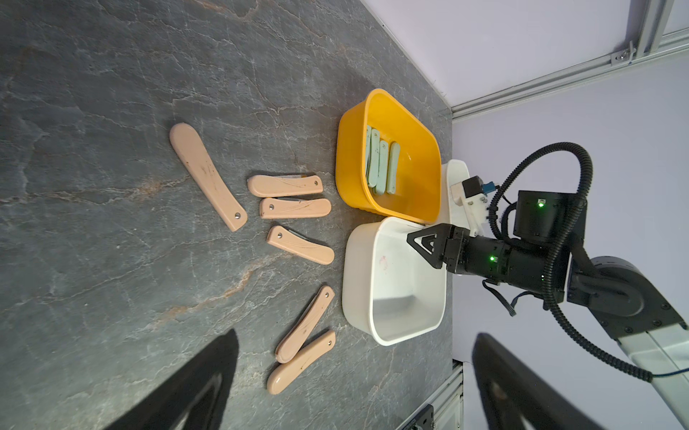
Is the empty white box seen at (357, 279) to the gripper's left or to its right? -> Going by the photo, right.
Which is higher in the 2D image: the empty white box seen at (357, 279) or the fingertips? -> In the 2D image, the empty white box seen at (357, 279) appears higher than the fingertips.
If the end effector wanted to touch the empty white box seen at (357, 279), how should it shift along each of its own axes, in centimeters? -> The gripper should go 1.4 cm right, 13.7 cm down and 19.2 cm forward.
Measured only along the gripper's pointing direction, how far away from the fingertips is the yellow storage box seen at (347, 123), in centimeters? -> Close to 29.5 cm.
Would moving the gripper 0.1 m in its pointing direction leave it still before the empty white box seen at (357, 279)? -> Yes
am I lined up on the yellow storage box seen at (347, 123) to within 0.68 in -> No
